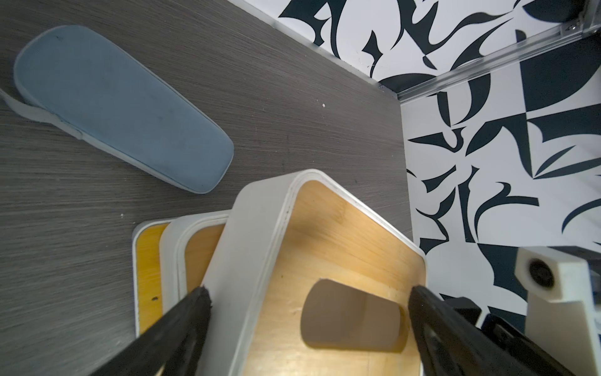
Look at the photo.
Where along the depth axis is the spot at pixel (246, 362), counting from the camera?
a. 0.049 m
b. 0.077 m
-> b
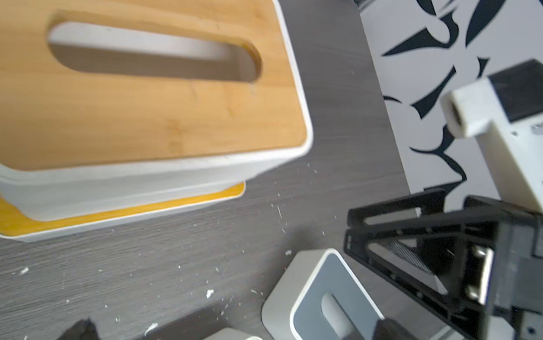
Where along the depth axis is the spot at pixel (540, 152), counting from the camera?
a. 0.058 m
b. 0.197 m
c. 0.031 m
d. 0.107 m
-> b
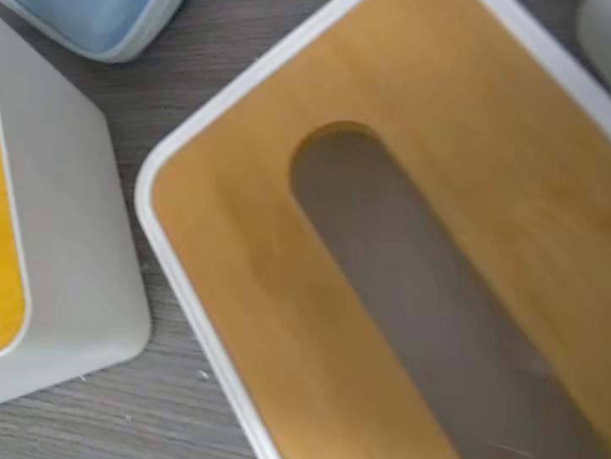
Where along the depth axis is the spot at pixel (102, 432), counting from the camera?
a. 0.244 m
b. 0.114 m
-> a
